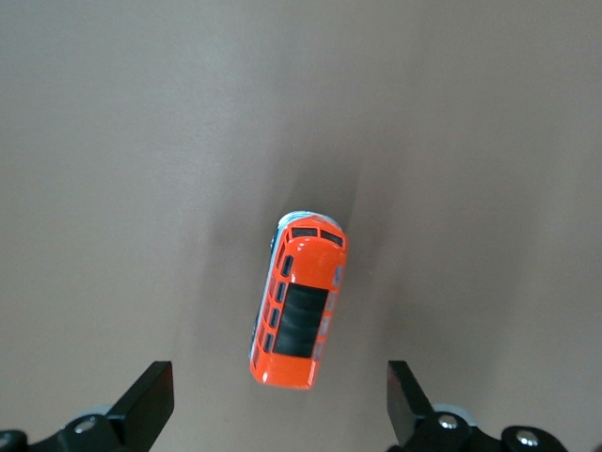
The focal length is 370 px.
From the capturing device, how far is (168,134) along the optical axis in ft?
0.850

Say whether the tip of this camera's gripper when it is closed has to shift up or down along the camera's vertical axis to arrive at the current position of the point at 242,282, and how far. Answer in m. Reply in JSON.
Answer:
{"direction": "up", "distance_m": 0.022}

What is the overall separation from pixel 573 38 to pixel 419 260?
21.0 cm

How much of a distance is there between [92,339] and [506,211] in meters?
0.345

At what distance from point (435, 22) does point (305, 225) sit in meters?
0.181

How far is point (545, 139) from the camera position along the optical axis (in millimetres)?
294

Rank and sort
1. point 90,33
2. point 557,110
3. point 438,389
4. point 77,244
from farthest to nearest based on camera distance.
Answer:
point 438,389
point 557,110
point 77,244
point 90,33

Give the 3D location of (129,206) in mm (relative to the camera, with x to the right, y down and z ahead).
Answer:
(-127, -17, 264)

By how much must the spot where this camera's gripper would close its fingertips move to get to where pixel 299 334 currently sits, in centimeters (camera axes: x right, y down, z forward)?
(0.7, 0.8, 8.1)

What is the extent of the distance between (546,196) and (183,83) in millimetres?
301

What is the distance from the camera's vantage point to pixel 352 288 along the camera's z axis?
11.65 inches

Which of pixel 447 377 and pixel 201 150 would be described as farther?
pixel 447 377

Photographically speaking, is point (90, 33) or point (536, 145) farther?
point (536, 145)

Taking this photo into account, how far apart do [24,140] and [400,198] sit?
273 mm

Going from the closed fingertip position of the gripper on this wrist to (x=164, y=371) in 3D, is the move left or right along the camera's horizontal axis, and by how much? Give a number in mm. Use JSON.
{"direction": "left", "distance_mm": 45}

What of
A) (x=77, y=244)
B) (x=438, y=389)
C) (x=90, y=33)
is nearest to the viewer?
(x=90, y=33)

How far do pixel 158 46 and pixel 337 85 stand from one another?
12.7cm

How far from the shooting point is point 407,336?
1.013 ft

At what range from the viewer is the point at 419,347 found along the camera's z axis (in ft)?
1.024

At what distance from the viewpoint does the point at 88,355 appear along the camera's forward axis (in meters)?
0.278

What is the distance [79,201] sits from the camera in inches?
10.21

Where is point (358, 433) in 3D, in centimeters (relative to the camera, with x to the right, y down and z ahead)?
(4.8, 17.9, 31.9)

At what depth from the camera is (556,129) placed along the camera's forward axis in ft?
0.964

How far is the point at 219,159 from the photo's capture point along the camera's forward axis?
26.6 cm

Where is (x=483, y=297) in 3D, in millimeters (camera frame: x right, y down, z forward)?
(154, 57, 311)

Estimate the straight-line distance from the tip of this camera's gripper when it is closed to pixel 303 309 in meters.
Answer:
0.077

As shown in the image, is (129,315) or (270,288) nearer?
(270,288)
